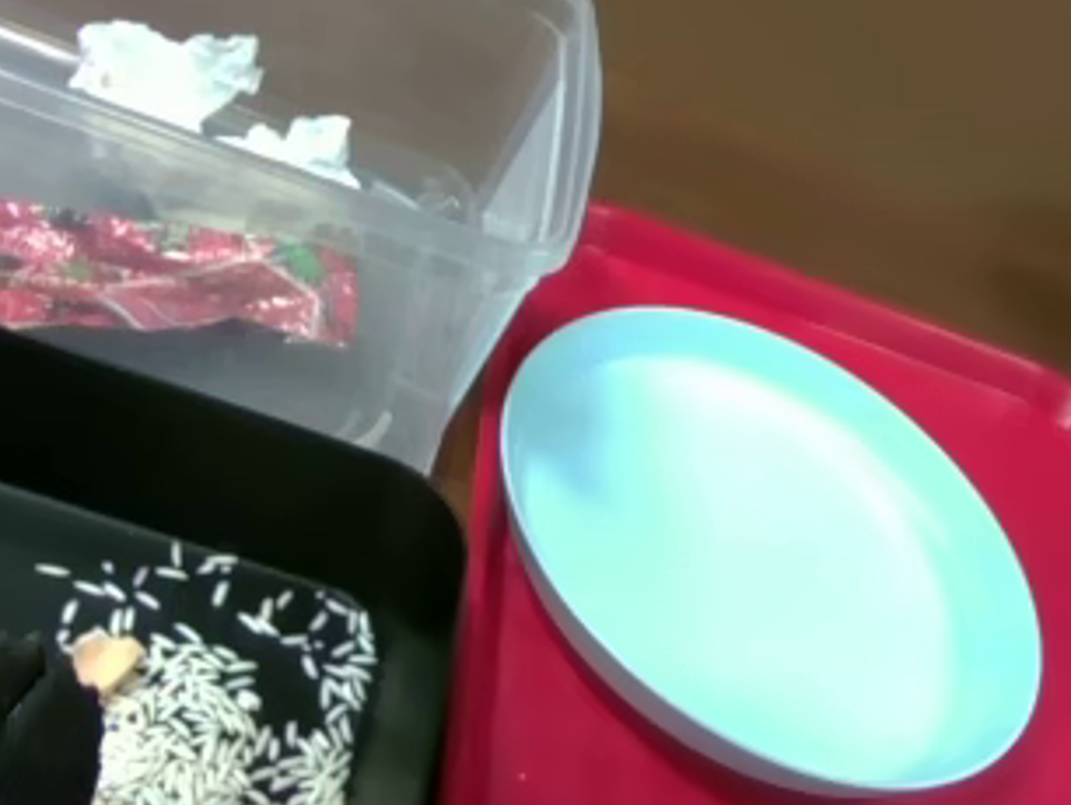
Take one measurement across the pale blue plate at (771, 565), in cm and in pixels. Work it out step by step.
Physical span ~ 18.3 cm
Edge pixels: (532, 358), (1000, 758)
Apparent span = sqrt((1000 - 532)**2 + (758 - 358)**2) = 616 px
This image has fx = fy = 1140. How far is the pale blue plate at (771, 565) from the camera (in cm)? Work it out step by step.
Depth = focal length * physical span / apparent span = 1140 * 18.3 / 616 = 33.9 cm
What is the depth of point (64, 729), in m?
0.091
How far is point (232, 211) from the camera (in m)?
0.240
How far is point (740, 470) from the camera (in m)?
0.392
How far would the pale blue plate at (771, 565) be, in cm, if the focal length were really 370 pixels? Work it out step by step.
Depth = focal length * physical span / apparent span = 370 * 18.3 / 616 = 11.0 cm
